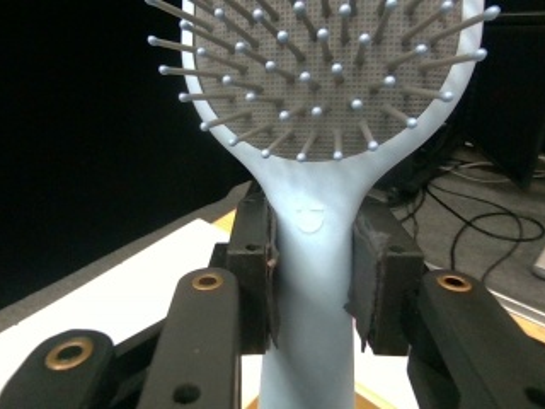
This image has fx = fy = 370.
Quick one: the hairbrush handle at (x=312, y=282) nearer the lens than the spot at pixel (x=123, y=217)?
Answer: yes
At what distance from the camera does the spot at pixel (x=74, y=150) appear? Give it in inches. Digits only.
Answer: 25.9
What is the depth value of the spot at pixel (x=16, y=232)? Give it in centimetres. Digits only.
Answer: 63.5
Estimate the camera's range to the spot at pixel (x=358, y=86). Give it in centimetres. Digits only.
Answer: 7.9
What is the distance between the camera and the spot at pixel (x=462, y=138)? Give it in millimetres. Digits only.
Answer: 1961
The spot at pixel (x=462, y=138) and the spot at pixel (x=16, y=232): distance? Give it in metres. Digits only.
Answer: 2.006
